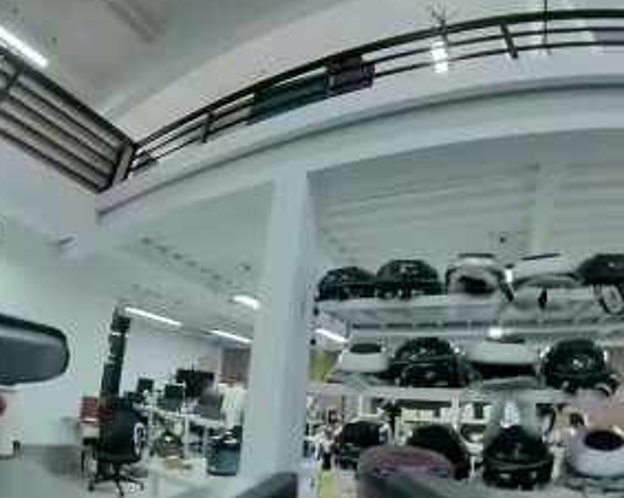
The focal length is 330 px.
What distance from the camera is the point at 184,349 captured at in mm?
5781

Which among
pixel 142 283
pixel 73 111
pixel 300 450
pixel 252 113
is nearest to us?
pixel 300 450

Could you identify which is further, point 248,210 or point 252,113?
point 252,113

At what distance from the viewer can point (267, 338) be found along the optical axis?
1642 mm

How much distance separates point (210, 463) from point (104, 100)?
554.6cm

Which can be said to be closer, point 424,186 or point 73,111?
point 424,186

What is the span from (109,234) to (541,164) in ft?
12.02

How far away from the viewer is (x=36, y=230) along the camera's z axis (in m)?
3.68

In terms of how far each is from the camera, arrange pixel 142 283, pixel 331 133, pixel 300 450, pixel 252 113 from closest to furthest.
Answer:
pixel 300 450, pixel 331 133, pixel 252 113, pixel 142 283

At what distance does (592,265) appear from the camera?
1212 mm

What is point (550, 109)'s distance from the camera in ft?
4.72

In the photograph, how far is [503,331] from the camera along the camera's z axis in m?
1.74

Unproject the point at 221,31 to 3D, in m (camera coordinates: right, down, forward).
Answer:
(-1.116, -2.667, 3.792)

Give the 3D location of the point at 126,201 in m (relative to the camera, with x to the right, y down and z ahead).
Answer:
(-1.770, -0.490, 3.046)

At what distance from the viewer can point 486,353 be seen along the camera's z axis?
120.6cm

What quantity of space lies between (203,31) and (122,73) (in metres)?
1.58

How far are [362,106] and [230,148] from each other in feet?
3.18

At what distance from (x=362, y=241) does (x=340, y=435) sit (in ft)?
6.67

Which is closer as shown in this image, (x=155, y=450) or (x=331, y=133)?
(x=331, y=133)

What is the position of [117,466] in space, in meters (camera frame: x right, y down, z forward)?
(-2.377, 2.465, 3.154)

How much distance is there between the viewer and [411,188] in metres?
2.45

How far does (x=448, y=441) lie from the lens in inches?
50.00

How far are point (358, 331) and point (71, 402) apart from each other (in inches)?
157.19
